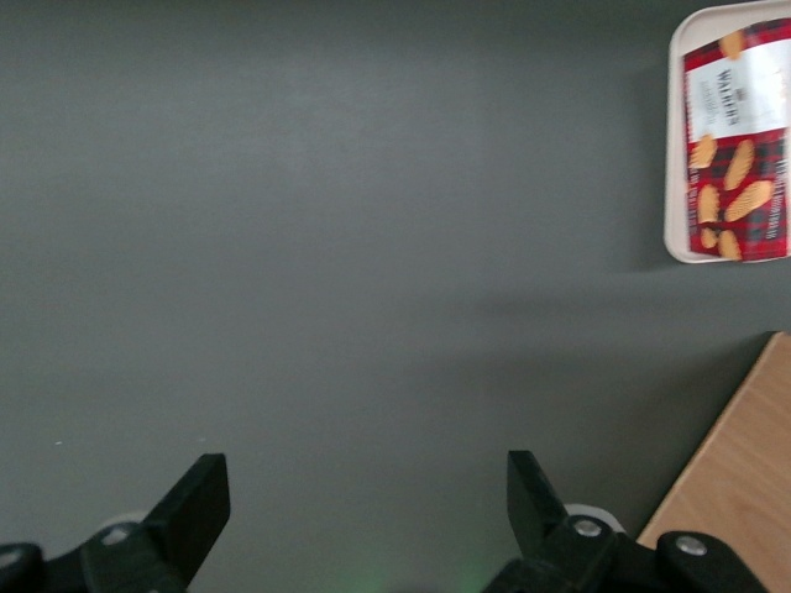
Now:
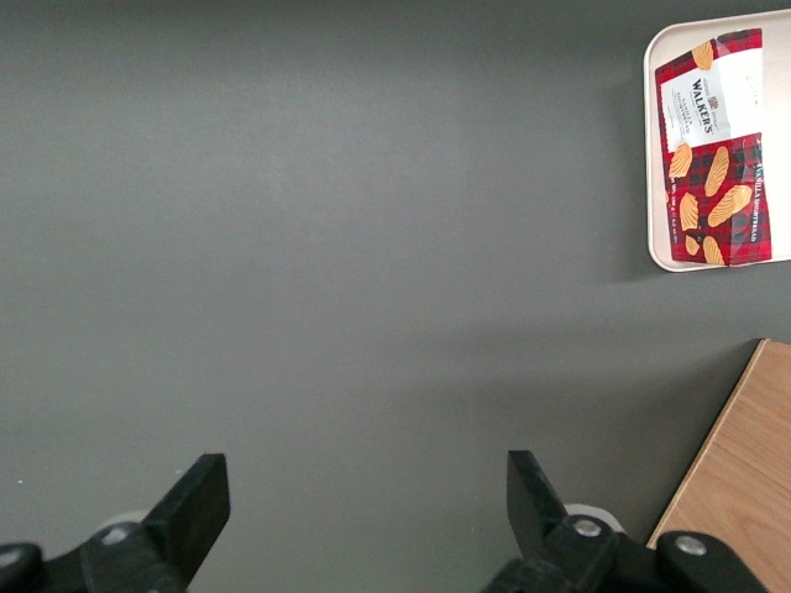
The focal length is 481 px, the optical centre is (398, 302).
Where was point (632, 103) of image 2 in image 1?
[656, 90]
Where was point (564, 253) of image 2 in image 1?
[579, 242]
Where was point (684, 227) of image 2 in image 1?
[702, 220]
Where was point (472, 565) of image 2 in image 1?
[477, 536]
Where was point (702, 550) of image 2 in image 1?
on the gripper
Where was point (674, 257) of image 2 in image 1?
[690, 249]
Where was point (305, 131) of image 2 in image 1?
[325, 115]
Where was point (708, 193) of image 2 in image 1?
[730, 186]
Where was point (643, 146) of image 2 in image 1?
[665, 135]
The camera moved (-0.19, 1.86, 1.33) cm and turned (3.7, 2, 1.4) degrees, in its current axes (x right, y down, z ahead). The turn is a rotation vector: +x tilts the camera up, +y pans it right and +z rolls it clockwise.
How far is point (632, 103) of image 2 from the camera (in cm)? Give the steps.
Same point in image 1: (656, 90)
Lens distortion: small
Corrected for the turn = (656, 90) rotated by (-3.7, -2, -1.4) degrees = (624, 124)
Parallax in y = 124 - 103 = 21 px
Pixels from centre = 124 - 302 = -178 px
Depth = (focal length * move down - pixels from centre * move ahead) / parallax = (481 * 1.86 - (-178) * 1.33) / 21 = (894.66 - (-236.74)) / 21 = 1131.4 / 21 = 53.9 cm
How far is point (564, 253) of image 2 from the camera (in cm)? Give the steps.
Same point in image 1: (579, 242)
Lens distortion: small
Corrected for the turn = (579, 242) rotated by (-3.7, -2, -1.4) degrees = (558, 270)
Parallax in y = 270 - 253 = 17 px
Pixels from centre = 270 - 302 = -32 px
Depth = (focal length * move down - pixels from centre * move ahead) / parallax = (481 * 1.86 - (-32) * 1.33) / 17 = (894.66 - (-42.56)) / 17 = 937.22 / 17 = 55.1 cm
